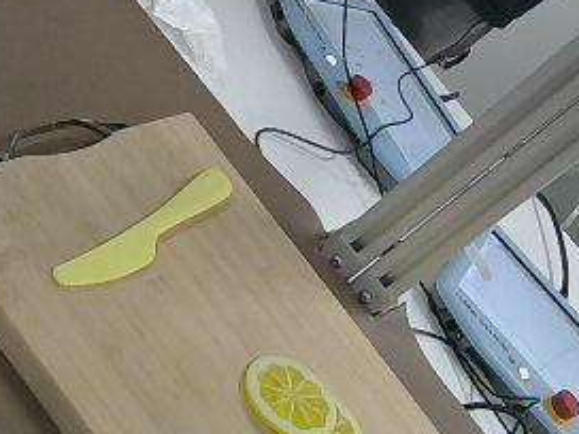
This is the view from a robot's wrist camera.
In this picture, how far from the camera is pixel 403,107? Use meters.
1.150 meters
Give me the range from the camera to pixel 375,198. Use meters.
1.038 meters
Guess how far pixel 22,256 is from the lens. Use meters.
0.502 meters
